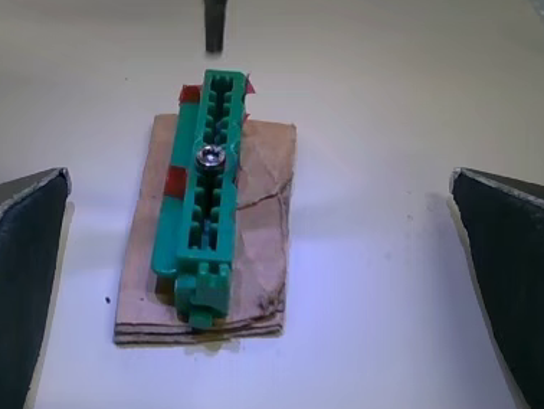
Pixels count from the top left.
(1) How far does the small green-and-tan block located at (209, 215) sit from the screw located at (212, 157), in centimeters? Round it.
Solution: Somewhere around 1 centimeter.
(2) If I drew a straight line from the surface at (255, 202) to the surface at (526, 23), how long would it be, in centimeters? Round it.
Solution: 9 centimeters or so.
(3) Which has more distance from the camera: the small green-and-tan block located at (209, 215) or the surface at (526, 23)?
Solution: The surface at (526, 23) is further away.
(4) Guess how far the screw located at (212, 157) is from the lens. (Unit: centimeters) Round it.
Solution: Around 9 centimeters.
